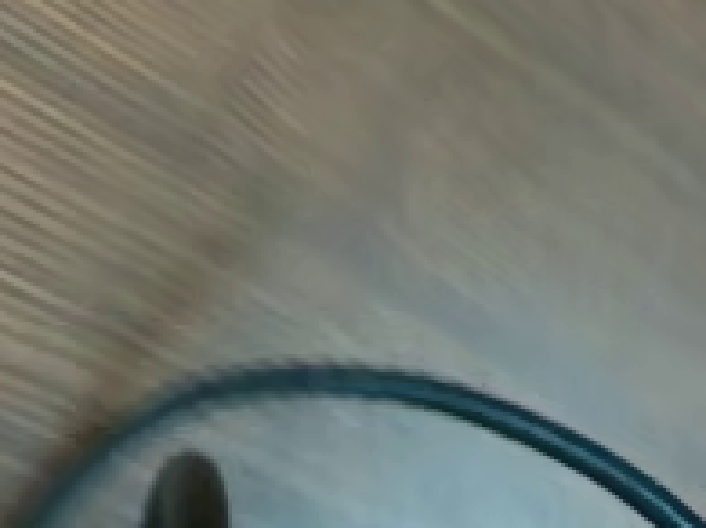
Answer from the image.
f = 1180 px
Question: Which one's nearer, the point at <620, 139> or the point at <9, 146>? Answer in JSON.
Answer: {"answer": "point at <9, 146>"}

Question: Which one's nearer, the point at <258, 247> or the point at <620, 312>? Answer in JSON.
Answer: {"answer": "point at <258, 247>"}

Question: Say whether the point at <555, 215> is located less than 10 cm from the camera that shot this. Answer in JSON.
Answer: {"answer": false}

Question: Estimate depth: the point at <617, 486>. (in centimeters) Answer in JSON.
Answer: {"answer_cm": 27.3}

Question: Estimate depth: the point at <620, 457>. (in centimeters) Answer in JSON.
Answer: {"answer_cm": 27.2}

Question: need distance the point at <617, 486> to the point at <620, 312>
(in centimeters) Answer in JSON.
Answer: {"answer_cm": 4.0}

